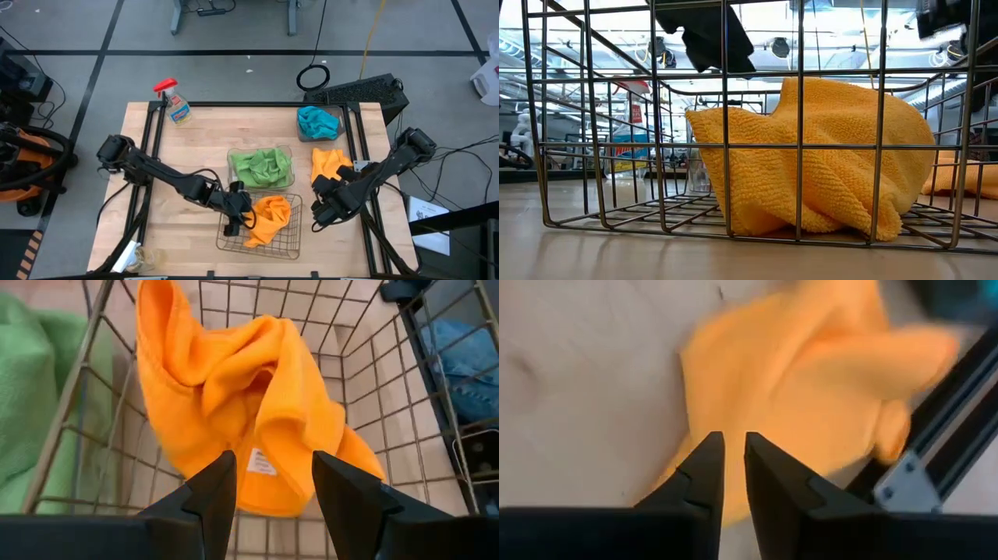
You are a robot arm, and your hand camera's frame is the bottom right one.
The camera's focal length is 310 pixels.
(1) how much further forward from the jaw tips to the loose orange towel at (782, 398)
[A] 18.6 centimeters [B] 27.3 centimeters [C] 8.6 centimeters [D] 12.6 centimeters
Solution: C
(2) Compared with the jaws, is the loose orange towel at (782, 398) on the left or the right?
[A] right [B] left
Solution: A
